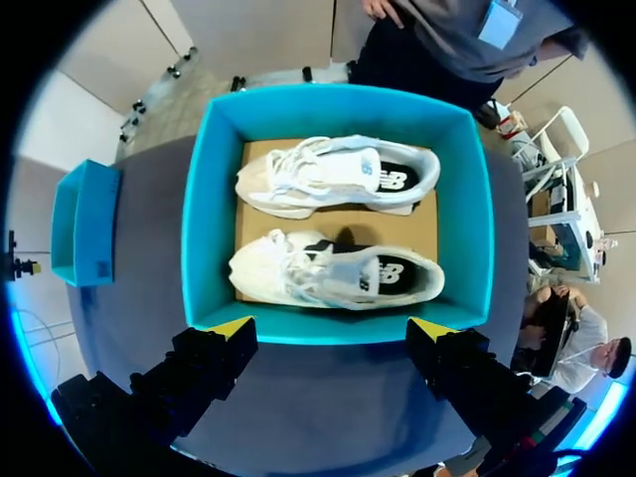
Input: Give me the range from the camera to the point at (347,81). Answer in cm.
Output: 117 centimetres
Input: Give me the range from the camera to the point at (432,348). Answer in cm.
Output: 8 centimetres
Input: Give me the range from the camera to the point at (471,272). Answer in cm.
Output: 24 centimetres
